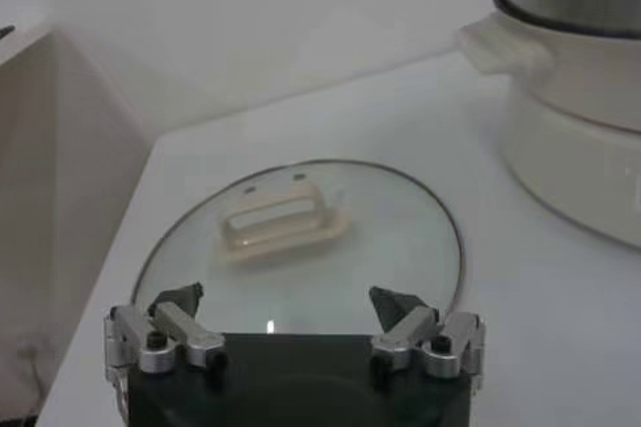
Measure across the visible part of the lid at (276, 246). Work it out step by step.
Real span ≈ 29.1 cm
Opposite edges: (156, 246), (462, 246)
Apparent span = 462 − 156 = 306 px
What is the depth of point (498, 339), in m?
0.272
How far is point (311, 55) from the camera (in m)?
0.615
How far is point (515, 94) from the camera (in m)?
0.340
